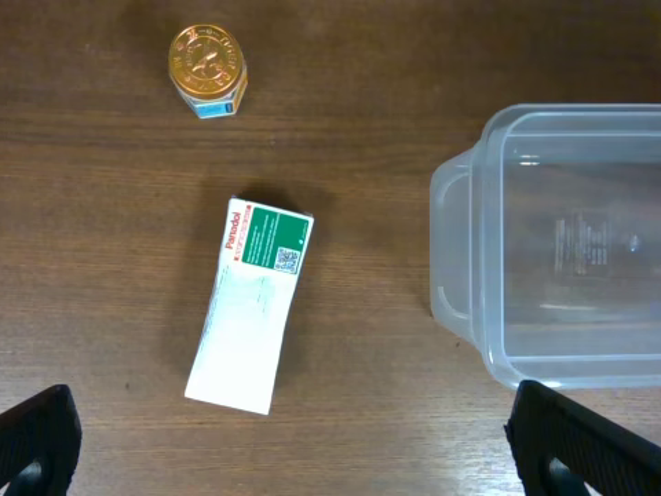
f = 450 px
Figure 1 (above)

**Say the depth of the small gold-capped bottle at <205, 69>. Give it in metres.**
0.235

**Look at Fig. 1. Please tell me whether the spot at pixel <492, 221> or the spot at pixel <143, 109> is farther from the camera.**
spot at pixel <143, 109>

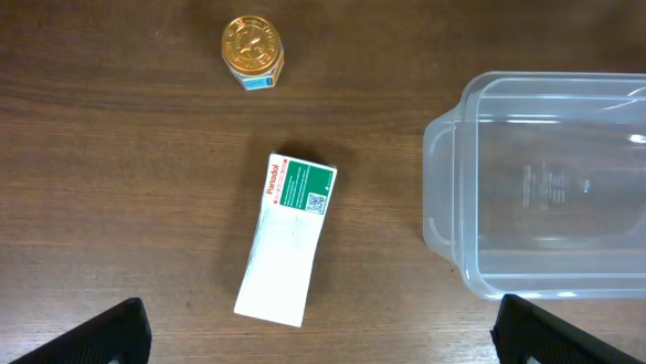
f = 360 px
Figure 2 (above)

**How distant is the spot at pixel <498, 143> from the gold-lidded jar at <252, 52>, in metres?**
0.216

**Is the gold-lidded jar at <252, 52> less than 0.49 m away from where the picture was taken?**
yes

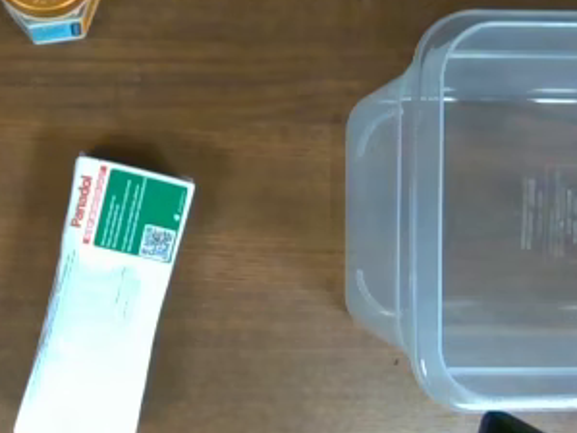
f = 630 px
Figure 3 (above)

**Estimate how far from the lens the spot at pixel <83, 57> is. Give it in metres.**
0.280

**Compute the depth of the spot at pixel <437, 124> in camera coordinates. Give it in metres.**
0.220

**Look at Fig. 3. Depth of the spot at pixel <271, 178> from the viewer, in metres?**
0.303

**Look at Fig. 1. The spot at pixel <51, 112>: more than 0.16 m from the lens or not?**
yes

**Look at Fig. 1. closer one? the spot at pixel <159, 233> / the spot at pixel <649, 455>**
spot at pixel <649, 455>

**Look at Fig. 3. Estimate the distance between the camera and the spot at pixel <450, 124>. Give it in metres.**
0.326

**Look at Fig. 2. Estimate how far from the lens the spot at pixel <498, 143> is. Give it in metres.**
0.308

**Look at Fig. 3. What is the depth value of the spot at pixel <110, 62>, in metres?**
0.284

